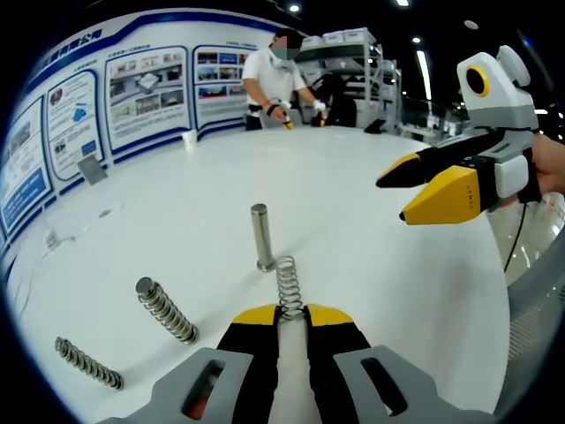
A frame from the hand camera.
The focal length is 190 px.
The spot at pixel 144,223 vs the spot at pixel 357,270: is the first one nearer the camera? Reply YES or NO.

NO

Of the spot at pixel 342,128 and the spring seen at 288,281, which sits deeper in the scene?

the spot at pixel 342,128

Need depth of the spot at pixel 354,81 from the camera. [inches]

66.2 inches

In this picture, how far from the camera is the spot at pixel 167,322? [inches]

3.1 inches

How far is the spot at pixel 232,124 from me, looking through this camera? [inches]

84.3 inches

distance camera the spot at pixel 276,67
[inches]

41.7 inches

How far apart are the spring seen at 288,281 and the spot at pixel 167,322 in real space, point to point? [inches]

3.6 inches

